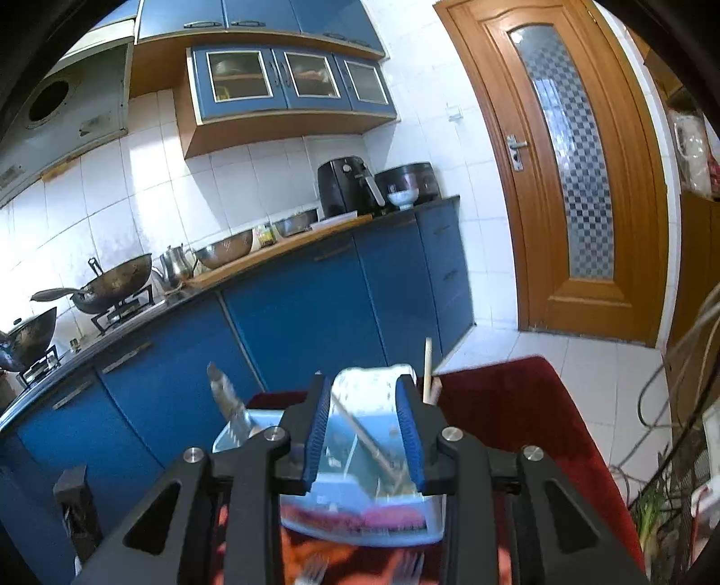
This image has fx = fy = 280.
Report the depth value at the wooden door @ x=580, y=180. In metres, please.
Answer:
0.849 metres
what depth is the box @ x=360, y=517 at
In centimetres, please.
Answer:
18.0 centimetres
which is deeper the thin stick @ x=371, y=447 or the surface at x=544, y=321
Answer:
The surface at x=544, y=321
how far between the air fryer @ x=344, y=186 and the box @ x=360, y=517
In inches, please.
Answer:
45.5 inches
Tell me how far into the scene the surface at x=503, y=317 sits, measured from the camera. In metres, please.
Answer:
1.479 metres
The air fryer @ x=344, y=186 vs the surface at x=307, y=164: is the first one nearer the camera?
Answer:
Yes
